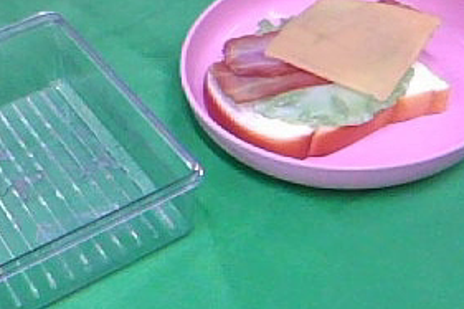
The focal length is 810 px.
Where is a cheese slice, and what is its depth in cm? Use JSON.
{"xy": [360, 45], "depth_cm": 51.8}
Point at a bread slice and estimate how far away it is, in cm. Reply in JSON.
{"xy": [426, 95], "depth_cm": 50.4}
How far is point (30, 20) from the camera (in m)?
0.542
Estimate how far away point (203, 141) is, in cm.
51.9
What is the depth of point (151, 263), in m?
0.457
